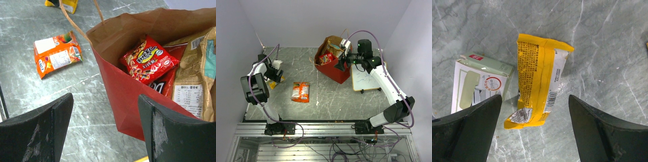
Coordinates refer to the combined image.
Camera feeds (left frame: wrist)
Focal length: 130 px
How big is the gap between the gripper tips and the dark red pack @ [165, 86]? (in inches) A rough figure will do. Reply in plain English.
From the end effector fingertips to the dark red pack @ [165, 86] it is 7 inches.
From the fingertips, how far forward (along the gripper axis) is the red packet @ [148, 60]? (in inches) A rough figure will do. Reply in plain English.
Only counting the approach direction, the red packet @ [148, 60] is forward of the fingertip plane by 6 inches.
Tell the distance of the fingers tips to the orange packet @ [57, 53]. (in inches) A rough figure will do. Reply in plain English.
Straight-line range from the fingertips to the orange packet @ [57, 53]: 14 inches.
